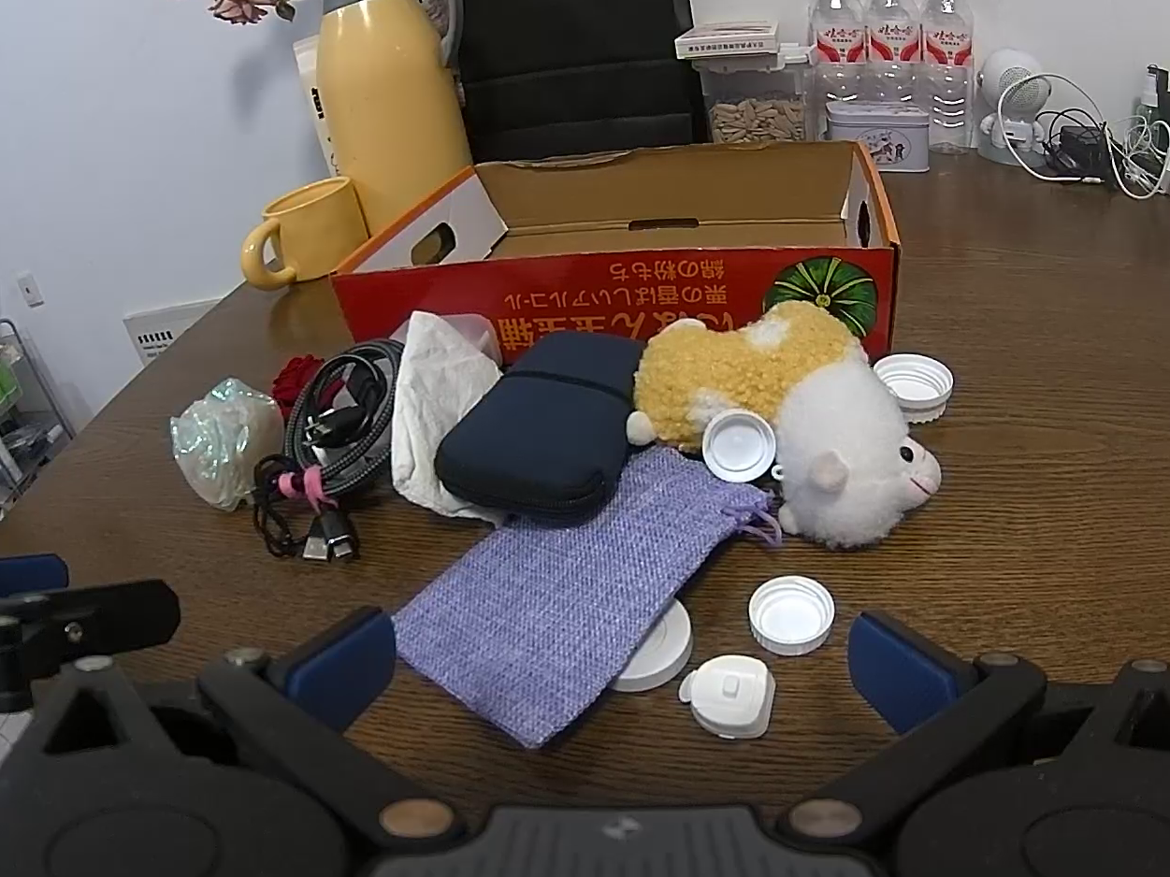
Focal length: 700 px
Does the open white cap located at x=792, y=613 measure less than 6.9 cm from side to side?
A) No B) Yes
B)
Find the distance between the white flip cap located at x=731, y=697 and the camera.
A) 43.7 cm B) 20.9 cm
B)
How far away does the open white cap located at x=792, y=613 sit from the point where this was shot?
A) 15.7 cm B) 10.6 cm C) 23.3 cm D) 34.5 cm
C)
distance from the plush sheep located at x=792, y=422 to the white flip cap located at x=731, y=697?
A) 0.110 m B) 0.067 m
A)
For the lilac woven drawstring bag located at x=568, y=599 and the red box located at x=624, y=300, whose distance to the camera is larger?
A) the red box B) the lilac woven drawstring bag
A)
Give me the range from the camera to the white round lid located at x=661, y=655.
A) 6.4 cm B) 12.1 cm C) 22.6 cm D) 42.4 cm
C)
